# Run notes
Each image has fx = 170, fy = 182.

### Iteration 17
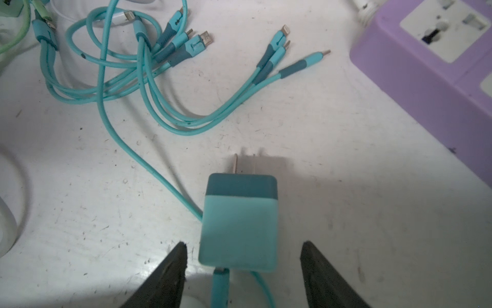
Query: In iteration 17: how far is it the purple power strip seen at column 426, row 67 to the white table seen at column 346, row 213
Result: roughly 8.9 centimeters

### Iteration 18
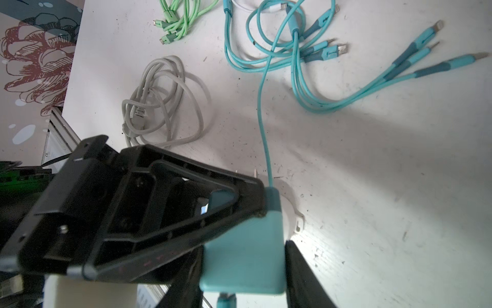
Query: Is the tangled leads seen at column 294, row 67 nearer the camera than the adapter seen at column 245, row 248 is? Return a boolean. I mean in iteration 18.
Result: false
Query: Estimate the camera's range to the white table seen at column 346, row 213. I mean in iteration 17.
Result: roughly 11.2 centimeters

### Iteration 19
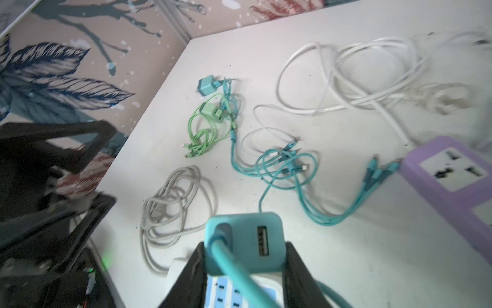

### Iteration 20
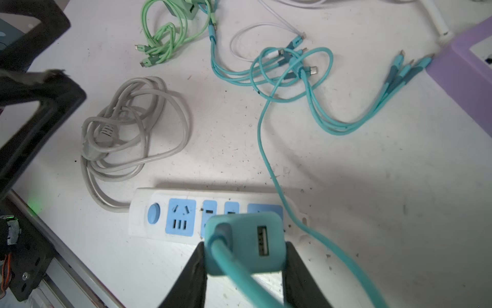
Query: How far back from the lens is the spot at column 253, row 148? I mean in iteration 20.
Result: roughly 20.9 centimeters
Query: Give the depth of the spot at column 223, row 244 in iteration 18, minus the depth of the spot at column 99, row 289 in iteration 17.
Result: -3.8 centimeters
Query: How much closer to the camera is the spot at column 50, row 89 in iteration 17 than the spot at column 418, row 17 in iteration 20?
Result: 5.0 centimeters
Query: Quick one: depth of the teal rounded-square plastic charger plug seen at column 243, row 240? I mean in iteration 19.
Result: roughly 8.4 centimeters
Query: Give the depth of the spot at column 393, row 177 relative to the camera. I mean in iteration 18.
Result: roughly 15.5 centimeters
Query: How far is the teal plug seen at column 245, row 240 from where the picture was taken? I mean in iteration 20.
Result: roughly 8.3 centimeters
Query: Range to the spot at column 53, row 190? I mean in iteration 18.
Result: roughly 8.6 centimeters
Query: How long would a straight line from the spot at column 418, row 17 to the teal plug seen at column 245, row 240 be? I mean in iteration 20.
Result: roughly 28.8 centimeters
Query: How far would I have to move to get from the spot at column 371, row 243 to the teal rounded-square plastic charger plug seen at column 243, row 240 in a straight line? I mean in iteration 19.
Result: roughly 19.4 centimeters
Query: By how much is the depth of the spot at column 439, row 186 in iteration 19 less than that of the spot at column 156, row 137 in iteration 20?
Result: 8.4 centimeters
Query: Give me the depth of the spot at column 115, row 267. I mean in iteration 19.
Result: roughly 37.2 centimeters
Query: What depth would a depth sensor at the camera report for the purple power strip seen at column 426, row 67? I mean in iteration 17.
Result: roughly 9.4 centimeters
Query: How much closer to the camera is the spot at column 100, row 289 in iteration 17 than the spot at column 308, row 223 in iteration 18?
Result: 6.8 centimeters
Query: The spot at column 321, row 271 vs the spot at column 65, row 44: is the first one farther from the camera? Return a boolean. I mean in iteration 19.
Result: false
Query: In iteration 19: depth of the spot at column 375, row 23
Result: roughly 32.0 centimeters
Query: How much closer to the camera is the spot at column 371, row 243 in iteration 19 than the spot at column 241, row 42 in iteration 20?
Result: 5.3 centimeters
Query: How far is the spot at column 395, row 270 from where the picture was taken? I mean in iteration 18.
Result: roughly 15.5 centimeters
